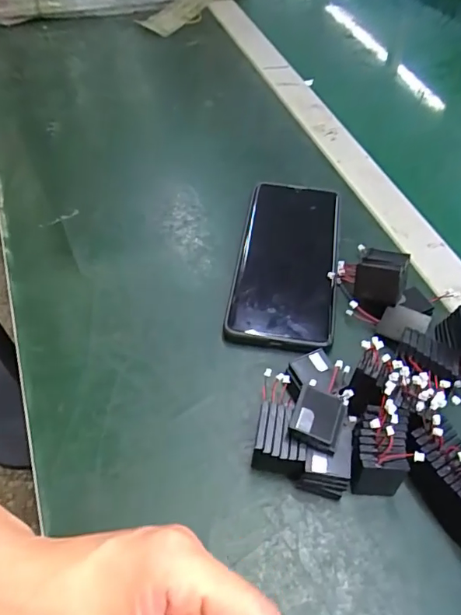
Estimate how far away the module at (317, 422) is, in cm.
27.6
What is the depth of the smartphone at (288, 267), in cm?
38.0
